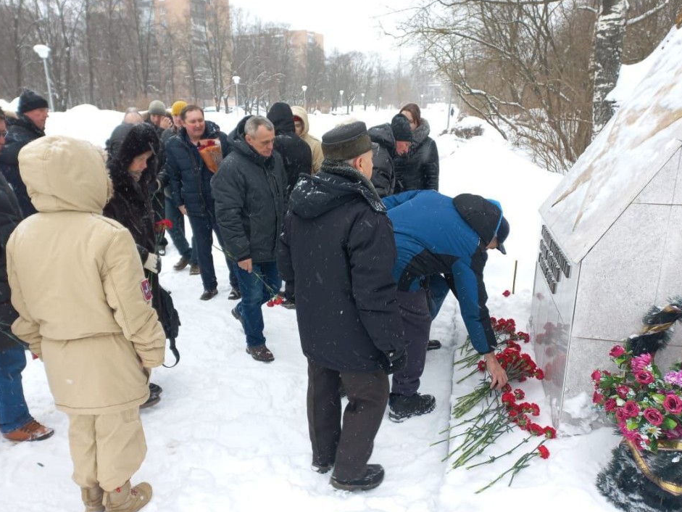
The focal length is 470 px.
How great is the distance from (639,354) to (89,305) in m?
2.45

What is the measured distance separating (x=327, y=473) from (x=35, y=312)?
1.67 metres

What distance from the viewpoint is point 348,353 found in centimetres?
218

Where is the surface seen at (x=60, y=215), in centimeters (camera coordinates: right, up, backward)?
(-118, 17, -197)

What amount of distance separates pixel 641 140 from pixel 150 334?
2597mm

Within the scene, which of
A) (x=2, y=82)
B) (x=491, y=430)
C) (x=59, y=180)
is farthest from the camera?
(x=2, y=82)

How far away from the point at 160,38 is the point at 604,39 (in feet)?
142

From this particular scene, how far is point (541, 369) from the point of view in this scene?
3021 millimetres

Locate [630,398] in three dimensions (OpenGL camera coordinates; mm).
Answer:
(1221, -602, -2017)

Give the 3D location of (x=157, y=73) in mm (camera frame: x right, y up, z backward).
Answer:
(-14798, 14703, -37998)

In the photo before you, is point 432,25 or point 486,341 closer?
point 486,341

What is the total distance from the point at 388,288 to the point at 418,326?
980 millimetres

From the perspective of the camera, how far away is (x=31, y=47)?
29.8m

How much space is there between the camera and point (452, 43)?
9.64 meters

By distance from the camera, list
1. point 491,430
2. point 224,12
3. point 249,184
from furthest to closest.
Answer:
point 224,12
point 249,184
point 491,430

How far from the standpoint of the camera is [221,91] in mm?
42034

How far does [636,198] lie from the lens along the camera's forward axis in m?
2.16

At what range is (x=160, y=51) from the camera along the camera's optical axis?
38007mm

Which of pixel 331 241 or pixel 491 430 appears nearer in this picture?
pixel 331 241

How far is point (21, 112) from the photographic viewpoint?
3686 mm

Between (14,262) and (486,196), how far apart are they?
7217 mm

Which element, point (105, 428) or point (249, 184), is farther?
point (249, 184)

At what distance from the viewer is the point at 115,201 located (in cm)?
296
